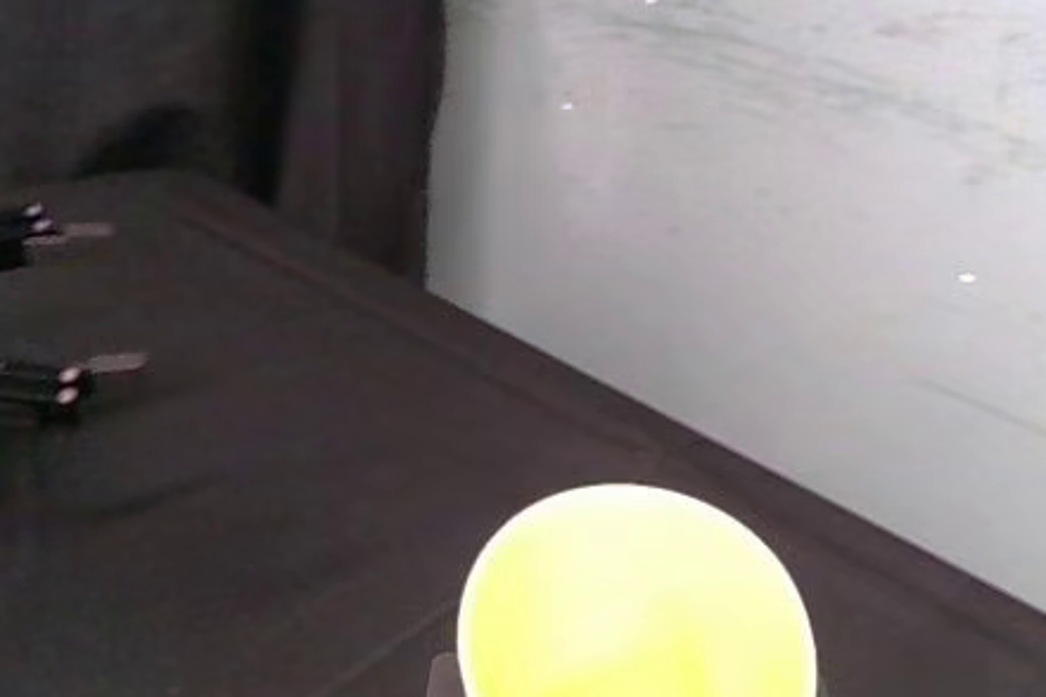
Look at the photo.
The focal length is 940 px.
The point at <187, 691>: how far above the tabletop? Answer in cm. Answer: 0.0 centimeters.
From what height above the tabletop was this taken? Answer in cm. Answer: 29.3 centimeters.
